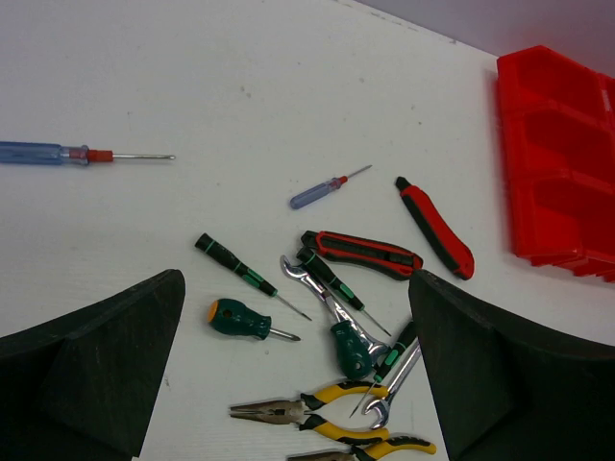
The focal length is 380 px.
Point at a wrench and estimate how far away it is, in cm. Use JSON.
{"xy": [377, 348], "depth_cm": 42.0}
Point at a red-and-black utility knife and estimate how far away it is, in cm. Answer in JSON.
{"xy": [452, 250], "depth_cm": 48.3}
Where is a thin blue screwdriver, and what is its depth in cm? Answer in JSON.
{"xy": [325, 187], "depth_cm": 45.5}
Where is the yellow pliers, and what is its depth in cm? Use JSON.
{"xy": [274, 412], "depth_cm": 35.8}
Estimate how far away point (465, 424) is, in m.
0.10
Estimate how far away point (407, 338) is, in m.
0.42
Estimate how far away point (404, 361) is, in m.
0.43
